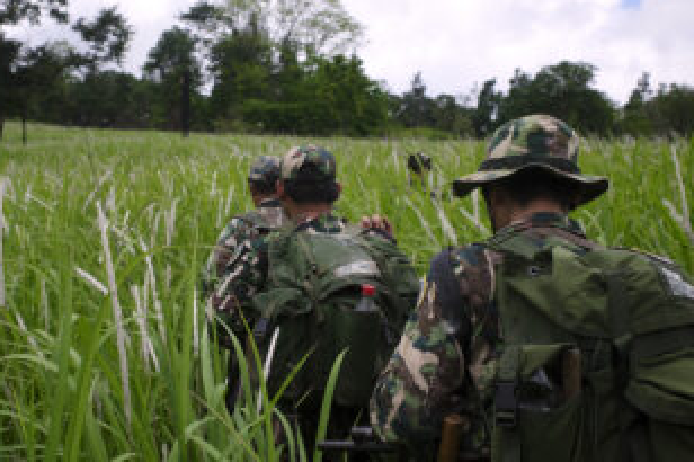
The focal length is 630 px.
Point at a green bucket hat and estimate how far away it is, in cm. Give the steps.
Location: (532, 154)
Opposite edges: (458, 179), (607, 179)
Apparent span = 607 − 458 = 149 px
Real span ≈ 33.3 cm
Distance from the camera = focal length × real span / apparent span = 630 × 33.3 / 149 = 140.8 cm
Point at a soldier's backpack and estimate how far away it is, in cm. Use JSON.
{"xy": [634, 418], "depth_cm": 105.7}
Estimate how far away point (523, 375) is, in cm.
107.3
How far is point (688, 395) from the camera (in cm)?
97.8
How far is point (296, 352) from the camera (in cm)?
181.5
